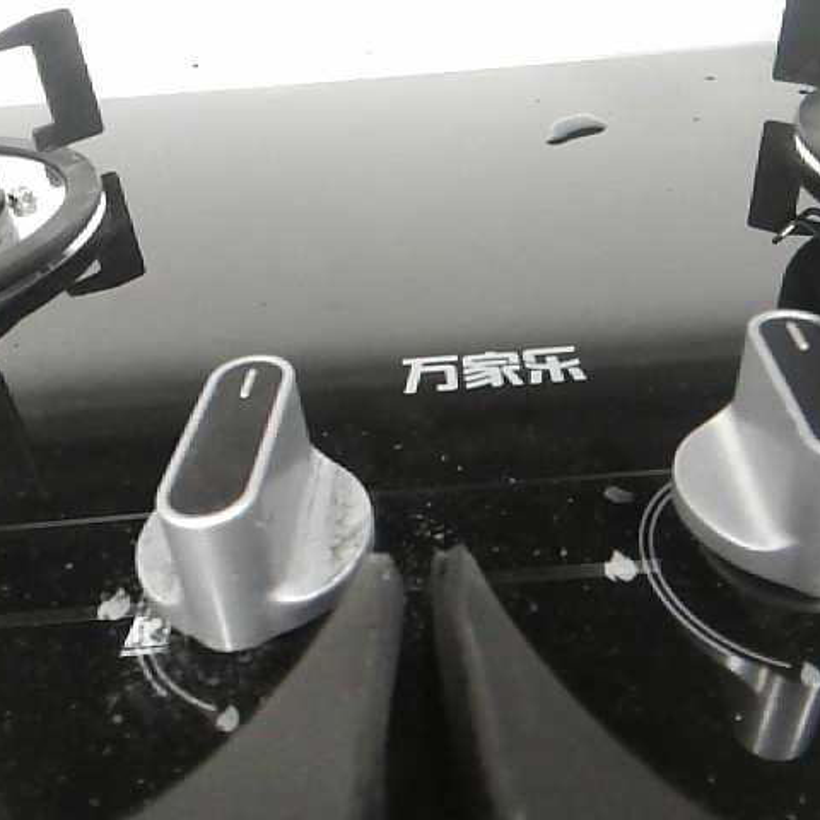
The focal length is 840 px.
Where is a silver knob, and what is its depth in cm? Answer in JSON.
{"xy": [250, 494], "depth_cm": 13.7}
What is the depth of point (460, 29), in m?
0.524
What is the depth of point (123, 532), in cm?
18.8
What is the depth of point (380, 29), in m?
0.523
